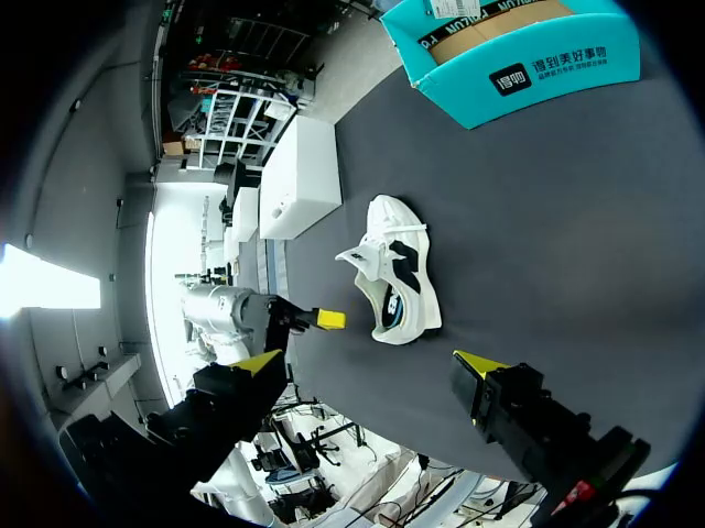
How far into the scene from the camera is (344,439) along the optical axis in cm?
221.3

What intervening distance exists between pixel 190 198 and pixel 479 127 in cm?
518.6

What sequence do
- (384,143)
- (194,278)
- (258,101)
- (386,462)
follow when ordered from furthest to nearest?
1. (258,101)
2. (194,278)
3. (386,462)
4. (384,143)

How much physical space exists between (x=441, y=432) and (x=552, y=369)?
278 millimetres

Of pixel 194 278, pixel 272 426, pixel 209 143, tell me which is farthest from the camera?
pixel 209 143

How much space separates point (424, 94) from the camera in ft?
0.819

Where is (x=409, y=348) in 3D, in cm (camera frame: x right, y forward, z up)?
(8.4, 46.4, -16.3)

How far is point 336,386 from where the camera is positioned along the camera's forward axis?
70.7 centimetres

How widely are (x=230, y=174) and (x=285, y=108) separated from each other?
5.890 ft

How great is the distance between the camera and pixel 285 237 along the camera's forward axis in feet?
2.771

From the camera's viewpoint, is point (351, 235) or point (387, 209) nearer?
point (387, 209)

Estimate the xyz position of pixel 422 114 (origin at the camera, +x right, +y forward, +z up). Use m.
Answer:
(0.113, 0.401, 0.331)

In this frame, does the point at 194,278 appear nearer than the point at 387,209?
No

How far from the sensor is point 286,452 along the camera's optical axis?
1570mm

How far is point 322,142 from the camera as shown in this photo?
614 mm

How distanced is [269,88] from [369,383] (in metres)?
3.537

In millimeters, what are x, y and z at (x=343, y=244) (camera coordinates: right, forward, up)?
(-72, 634, 72)

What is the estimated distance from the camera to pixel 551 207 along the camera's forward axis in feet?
0.801

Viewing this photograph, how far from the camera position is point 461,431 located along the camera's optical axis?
0.354m

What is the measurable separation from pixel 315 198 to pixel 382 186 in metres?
0.184

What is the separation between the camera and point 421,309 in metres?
0.388

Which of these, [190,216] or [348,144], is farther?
[190,216]

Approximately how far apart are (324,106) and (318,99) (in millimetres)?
309
